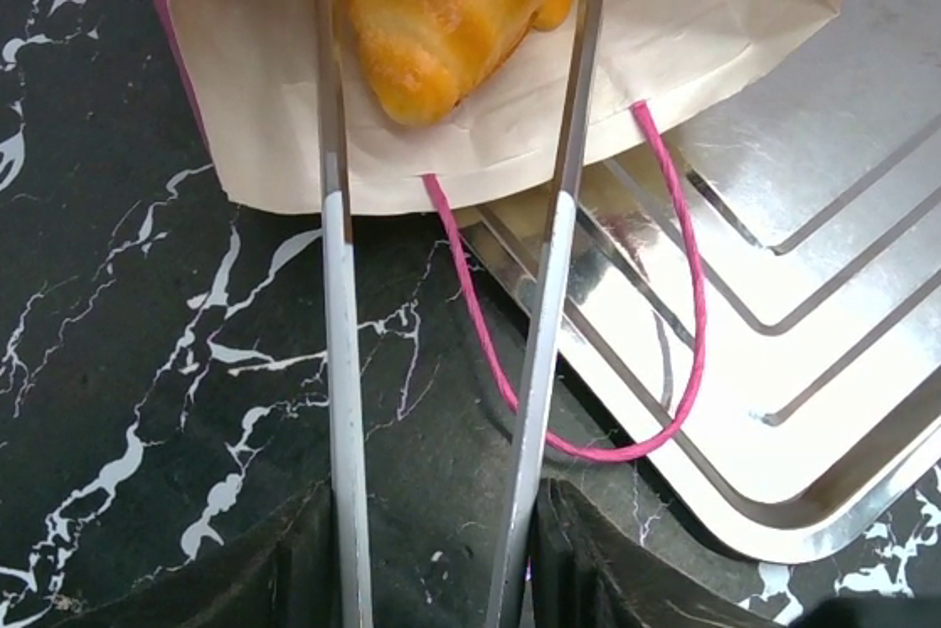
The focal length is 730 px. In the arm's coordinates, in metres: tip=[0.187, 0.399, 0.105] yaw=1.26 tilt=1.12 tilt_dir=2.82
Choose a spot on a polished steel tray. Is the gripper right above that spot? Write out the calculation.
Polished steel tray: at (940, 177)
Going straight down, the gripper lands at: (439, 531)
Offset right in the picture ≈ 0.189 m
Offset up in the picture ≈ 0.130 m
Picture right, in the arm's axes = (cos(yaw), sin(yaw)) = (cos(1.26), sin(1.26)) = (0.306, 0.952)
Picture up, in the arm's axes = (-sin(yaw), cos(yaw)) = (-0.952, 0.306)
Move = offset right × picture right + offset up × picture up = 0.189 × (0.306, 0.952) + 0.130 × (-0.952, 0.306) = (-0.066, 0.220) m
Target = tip + move = (0.187, 0.399) + (-0.066, 0.220) = (0.121, 0.619) m
Length of the move = √((-0.066)² + 0.220²) = 0.230 m
Lined up (within 0.02 m)? 0.230 ≥ 0.02, so no
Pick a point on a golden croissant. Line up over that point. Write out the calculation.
Golden croissant: at (433, 42)
Going straight down, the gripper lands at: (439, 531)
Offset right in the picture ≈ -0.001 m
Offset up in the picture ≈ 0.130 m
Picture right, in the arm's axes = (cos(yaw), sin(yaw)) = (cos(1.26), sin(1.26)) = (0.306, 0.952)
Picture up, in the arm's axes = (-sin(yaw), cos(yaw)) = (-0.952, 0.306)
Move = offset right × picture right + offset up × picture up = -0.001 × (0.306, 0.952) + 0.130 × (-0.952, 0.306) = (-0.124, 0.039) m
Target = tip + move = (0.187, 0.399) + (-0.124, 0.039) = (0.063, 0.438) m
Length of the move = √((-0.124)² + 0.039²) = 0.130 m
Lined up to begin with (within 0.02 m)? 0.130 ≥ 0.02, so no
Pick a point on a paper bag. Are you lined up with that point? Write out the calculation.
Paper bag: at (687, 49)
Going straight down, the gripper lands at: (439, 531)
Offset right in the picture ≈ 0.076 m
Offset up in the picture ≈ 0.140 m
Picture right, in the arm's axes = (cos(yaw), sin(yaw)) = (cos(1.26), sin(1.26)) = (0.306, 0.952)
Picture up, in the arm's axes = (-sin(yaw), cos(yaw)) = (-0.952, 0.306)
Move = offset right × picture right + offset up × picture up = 0.076 × (0.306, 0.952) + 0.140 × (-0.952, 0.306) = (-0.110, 0.115) m
Target = tip + move = (0.187, 0.399) + (-0.110, 0.115) = (0.077, 0.514) m
Length of the move = √((-0.110)² + 0.115²) = 0.159 m
Lined up (within 0.02 m)? 0.159 ≥ 0.02, so no
